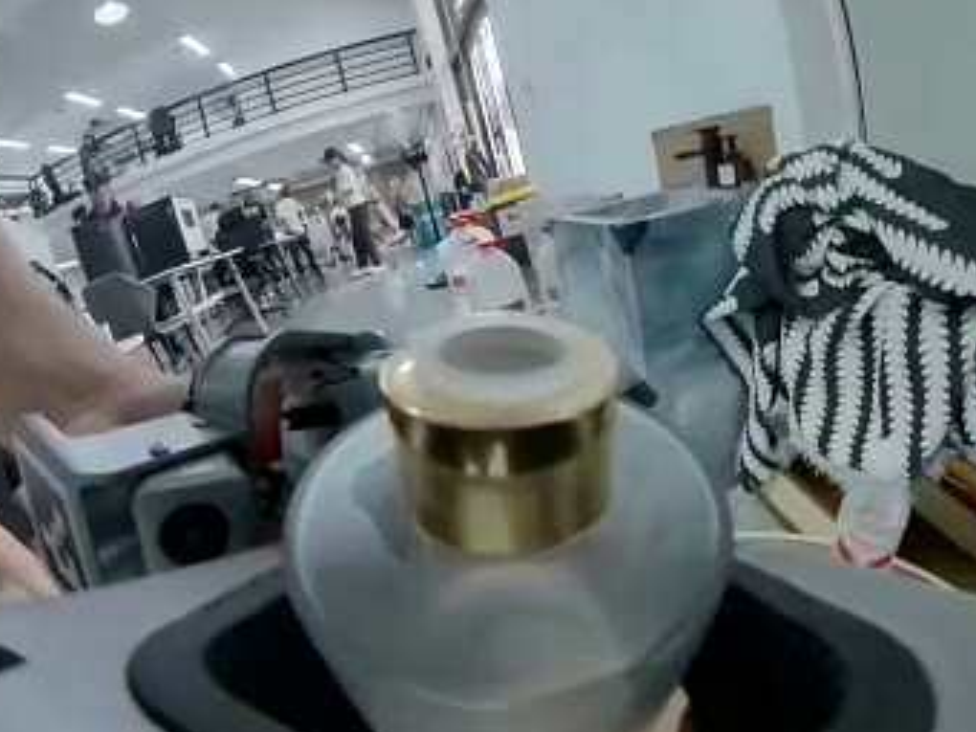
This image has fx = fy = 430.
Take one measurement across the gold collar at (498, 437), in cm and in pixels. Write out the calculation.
Real size ≈ 4.2 cm
Edge pixels: (498, 314), (498, 555)
Size in pixels = 555 - 314 = 241 px
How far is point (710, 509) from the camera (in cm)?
7.8
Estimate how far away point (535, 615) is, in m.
0.064
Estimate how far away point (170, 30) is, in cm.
452.4
